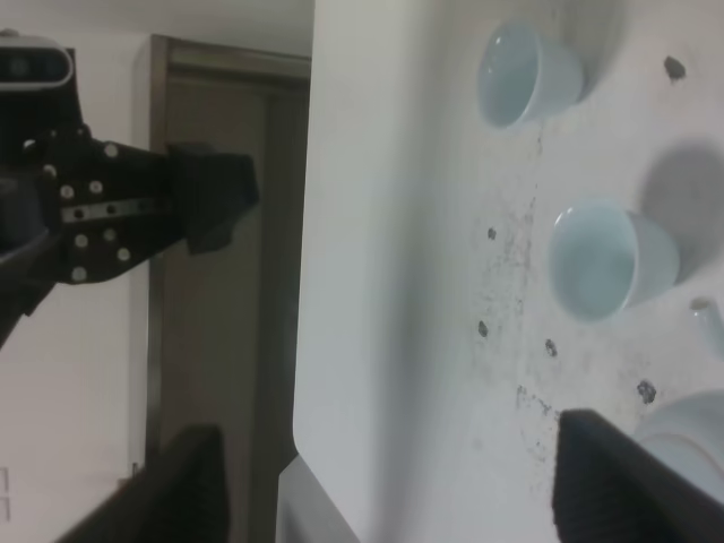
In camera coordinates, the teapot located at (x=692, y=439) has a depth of 0.207 m.
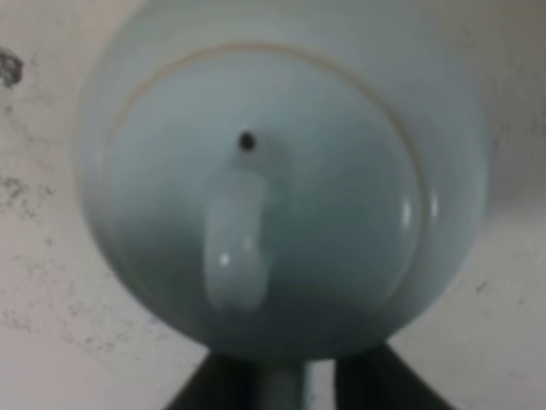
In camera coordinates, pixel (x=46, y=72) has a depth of 0.149 m.
